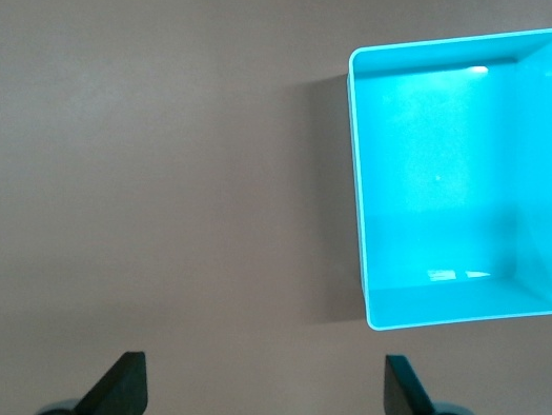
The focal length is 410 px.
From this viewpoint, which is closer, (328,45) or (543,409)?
(328,45)

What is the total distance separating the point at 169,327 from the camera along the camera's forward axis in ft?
1.97

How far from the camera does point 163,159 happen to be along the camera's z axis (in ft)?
1.83

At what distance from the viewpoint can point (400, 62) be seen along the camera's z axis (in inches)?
19.17

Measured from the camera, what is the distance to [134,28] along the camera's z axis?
0.53 m

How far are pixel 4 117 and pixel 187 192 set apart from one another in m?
0.26

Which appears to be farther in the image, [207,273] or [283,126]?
[207,273]

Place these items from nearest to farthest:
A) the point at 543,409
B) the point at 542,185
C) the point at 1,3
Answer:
1. the point at 542,185
2. the point at 1,3
3. the point at 543,409

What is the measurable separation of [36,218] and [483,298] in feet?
2.02

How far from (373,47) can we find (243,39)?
7.22 inches

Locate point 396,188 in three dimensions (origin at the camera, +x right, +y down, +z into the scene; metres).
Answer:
(0.165, -0.026, 0.547)

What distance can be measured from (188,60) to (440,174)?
36.5 centimetres

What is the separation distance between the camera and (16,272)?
59.7 centimetres

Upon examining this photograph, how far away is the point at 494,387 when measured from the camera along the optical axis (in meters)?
0.59

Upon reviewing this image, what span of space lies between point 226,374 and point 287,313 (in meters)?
0.14

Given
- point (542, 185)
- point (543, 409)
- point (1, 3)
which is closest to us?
point (542, 185)

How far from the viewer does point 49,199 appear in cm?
57.6

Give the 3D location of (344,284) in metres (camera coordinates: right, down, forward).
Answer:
(0.098, 0.110, 0.574)

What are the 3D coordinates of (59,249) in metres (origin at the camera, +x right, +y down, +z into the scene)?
(-0.306, 0.059, 0.588)

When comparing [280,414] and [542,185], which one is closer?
[542,185]

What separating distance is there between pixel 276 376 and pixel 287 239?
21.2 cm

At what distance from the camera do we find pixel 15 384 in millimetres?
628

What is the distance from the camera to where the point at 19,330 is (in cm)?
61.2
